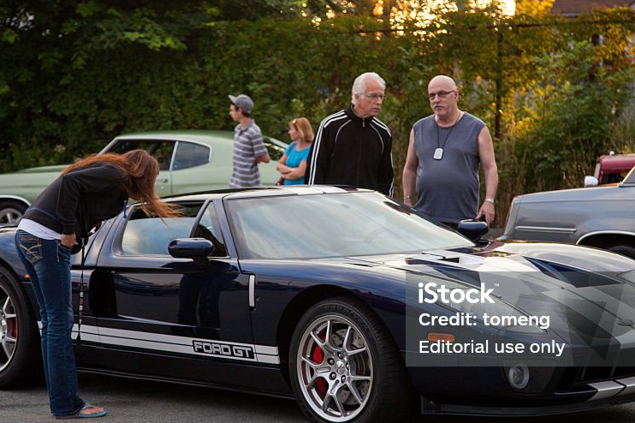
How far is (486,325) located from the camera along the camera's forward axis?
543 cm

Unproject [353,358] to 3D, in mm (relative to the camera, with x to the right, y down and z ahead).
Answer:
(174, 718, 5798)

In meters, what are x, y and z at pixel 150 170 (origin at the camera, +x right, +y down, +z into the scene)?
(-0.91, -0.22, 6.48)

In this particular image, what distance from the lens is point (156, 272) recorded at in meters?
6.68

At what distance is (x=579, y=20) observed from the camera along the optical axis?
15.8 m

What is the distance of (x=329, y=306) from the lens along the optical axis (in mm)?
5863

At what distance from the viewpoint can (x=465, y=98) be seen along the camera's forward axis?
16400 millimetres

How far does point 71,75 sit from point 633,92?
888 centimetres

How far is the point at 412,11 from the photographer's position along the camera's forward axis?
17.4 metres

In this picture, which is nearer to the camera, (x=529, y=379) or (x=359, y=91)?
(x=529, y=379)

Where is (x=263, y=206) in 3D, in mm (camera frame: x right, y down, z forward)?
(-311, -27, 6782)

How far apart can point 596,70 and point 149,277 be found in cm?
1026

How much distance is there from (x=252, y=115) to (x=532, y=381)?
42.6 feet

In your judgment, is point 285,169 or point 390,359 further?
point 285,169

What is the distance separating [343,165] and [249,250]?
2.22m

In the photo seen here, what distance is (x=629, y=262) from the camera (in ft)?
21.0

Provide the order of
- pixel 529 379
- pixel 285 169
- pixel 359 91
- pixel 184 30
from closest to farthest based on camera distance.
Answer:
pixel 529 379 → pixel 359 91 → pixel 285 169 → pixel 184 30

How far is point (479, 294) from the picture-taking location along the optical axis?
18.3 feet

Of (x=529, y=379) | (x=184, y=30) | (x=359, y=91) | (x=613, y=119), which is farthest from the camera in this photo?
(x=184, y=30)

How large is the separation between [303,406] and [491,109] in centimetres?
1083

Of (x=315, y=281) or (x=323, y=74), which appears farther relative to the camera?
(x=323, y=74)

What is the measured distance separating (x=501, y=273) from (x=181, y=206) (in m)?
2.10

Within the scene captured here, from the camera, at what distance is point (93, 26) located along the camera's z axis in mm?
18924
